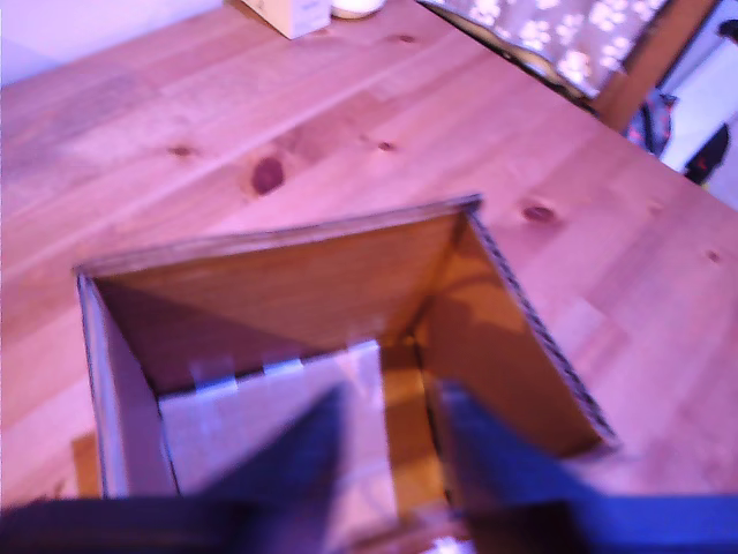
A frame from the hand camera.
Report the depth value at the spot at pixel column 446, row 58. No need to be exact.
0.55 meters.
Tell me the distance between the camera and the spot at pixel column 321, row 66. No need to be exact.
0.51 meters.
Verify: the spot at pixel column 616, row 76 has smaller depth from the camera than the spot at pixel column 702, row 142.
Yes.
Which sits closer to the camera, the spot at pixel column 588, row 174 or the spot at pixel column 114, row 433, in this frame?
The spot at pixel column 114, row 433.
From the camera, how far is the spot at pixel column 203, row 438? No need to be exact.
0.26 meters.
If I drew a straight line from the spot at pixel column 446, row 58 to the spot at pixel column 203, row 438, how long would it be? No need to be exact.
0.45 meters.
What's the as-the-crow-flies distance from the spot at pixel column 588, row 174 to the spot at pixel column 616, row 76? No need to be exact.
0.14 meters.
